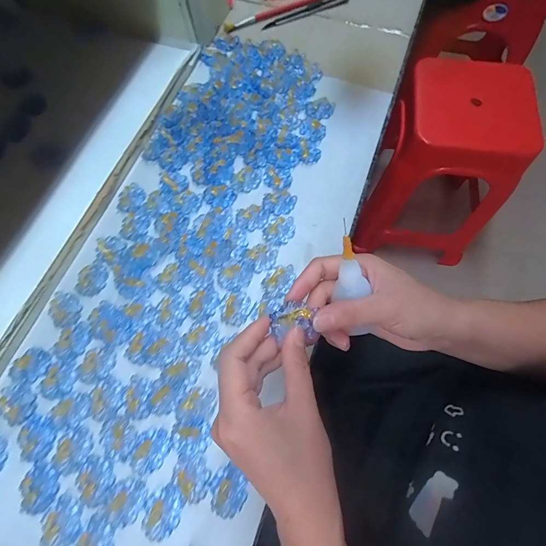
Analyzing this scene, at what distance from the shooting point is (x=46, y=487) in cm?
27.5

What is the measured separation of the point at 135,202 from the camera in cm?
37.3

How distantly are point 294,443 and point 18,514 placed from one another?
0.27 m

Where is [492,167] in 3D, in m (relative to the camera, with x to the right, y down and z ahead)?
(0.493, -0.236, 0.713)

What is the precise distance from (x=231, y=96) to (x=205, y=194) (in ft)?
0.47

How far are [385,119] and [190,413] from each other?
412mm

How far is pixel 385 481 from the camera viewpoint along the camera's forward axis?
1.043ft

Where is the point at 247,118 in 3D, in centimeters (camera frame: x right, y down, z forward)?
(-3.1, -18.6, 38.4)

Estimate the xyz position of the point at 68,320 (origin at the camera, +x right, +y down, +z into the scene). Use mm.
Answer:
(-210, 49, 326)

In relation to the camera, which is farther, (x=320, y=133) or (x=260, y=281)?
(x=320, y=133)

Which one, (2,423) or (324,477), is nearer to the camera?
(324,477)

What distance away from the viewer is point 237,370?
0.19 meters

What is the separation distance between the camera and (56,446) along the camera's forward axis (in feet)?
0.94

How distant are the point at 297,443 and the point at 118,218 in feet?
1.03

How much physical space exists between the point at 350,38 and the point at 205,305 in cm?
44.6

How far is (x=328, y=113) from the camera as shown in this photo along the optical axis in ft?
1.34

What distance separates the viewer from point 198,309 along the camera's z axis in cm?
32.6

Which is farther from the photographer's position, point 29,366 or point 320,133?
point 320,133

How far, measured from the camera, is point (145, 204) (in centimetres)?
36.5

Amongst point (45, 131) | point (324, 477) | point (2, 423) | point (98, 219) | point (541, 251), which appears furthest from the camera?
point (541, 251)

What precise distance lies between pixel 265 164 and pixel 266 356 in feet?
0.83

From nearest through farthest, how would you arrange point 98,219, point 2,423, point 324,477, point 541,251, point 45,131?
point 324,477 → point 2,423 → point 98,219 → point 45,131 → point 541,251

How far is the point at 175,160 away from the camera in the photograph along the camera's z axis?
389mm
